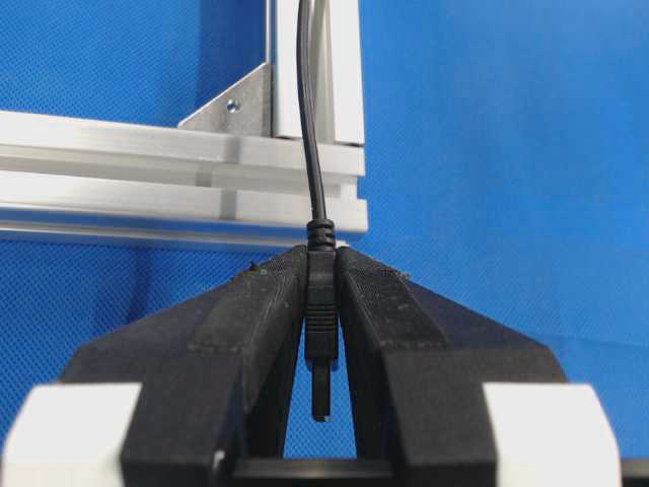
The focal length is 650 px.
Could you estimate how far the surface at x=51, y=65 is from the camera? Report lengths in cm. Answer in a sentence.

The surface at x=51, y=65 lies at roughly 21.1 centimeters from the camera.

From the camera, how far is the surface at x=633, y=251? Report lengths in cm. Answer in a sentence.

From where the picture was taken, the surface at x=633, y=251 is about 25.4 centimeters away.

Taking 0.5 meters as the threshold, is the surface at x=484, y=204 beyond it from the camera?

No.

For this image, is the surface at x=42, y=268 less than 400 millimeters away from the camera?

Yes.

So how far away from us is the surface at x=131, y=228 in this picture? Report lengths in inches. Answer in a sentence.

The range from the camera to the surface at x=131, y=228 is 7.2 inches.

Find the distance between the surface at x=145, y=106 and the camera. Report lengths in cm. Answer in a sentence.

From the viewpoint of this photo, the surface at x=145, y=106 is 21.6 centimeters away.

